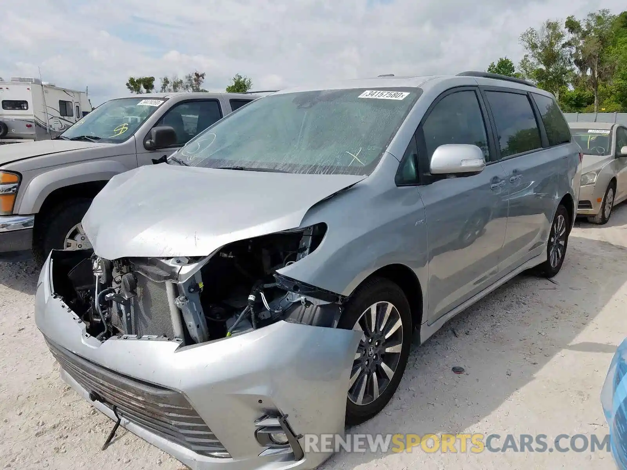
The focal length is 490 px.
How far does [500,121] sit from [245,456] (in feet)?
10.1

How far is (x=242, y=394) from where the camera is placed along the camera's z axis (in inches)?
78.4

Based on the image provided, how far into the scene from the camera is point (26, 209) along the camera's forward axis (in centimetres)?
434

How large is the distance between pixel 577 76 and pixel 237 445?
5382 centimetres

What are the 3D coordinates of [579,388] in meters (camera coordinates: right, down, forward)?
(1.67, 0.96, 3.06)

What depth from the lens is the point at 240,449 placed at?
210cm

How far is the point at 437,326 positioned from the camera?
312cm

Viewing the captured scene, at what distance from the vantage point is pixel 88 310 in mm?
2668

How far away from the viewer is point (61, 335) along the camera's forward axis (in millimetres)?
2457

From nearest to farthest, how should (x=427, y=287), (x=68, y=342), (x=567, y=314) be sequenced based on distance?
(x=68, y=342) < (x=427, y=287) < (x=567, y=314)

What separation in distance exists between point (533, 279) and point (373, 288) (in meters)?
3.29

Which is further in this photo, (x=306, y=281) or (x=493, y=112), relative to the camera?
(x=493, y=112)

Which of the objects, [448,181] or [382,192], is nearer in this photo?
[382,192]

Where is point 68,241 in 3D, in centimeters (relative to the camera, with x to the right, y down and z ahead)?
(-236, 6, 470)

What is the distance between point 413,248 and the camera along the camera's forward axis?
8.85 ft

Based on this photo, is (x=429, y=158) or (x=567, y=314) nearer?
(x=429, y=158)

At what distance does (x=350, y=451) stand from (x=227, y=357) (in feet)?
3.08

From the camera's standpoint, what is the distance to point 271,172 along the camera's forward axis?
111 inches

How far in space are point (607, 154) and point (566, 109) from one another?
33885 millimetres

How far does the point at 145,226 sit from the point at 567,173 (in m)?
4.15

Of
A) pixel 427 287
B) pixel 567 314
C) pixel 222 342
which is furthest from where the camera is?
pixel 567 314

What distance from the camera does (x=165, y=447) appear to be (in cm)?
224

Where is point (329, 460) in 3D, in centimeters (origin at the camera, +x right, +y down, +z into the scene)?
(8, 111, 241)
